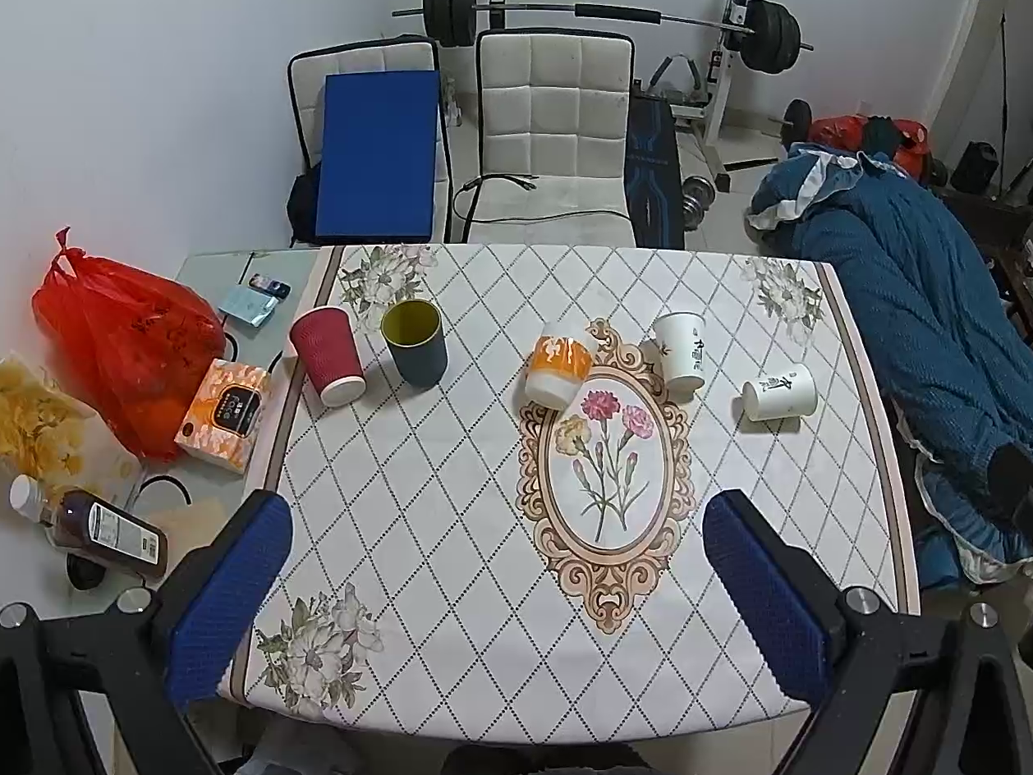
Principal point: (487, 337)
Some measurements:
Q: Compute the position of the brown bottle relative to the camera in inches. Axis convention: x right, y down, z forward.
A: (-17.1, 8.1, 15.4)
